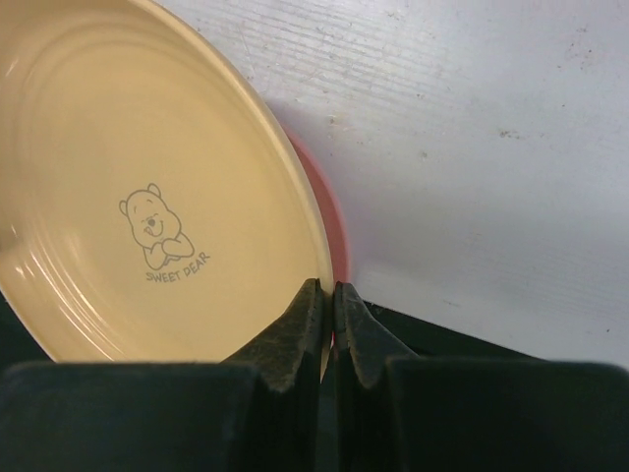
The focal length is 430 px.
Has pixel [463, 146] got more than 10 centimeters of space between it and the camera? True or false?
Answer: true
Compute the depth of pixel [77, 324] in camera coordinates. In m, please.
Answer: 0.225 meters
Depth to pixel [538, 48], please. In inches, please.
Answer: 8.4 inches
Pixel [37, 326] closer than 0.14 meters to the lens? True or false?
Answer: false
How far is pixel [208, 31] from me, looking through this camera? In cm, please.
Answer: 24.6 centimeters
